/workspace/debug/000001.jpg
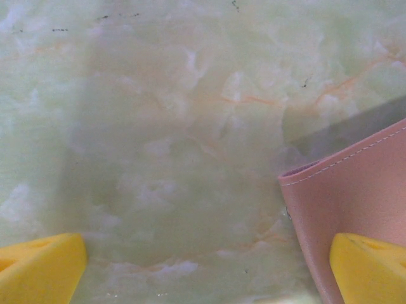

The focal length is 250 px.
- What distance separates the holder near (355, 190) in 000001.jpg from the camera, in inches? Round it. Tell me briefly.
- Around 4 in.
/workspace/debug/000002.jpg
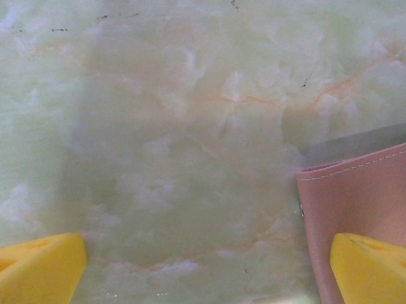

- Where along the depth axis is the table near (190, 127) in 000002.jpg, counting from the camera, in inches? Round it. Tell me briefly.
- 4 in.
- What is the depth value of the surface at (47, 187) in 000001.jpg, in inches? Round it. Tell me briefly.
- Close to 4 in.
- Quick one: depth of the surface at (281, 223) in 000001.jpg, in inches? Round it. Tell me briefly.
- About 4 in.
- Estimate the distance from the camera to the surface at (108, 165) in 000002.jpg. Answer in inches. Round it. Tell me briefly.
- It's 4 in away.
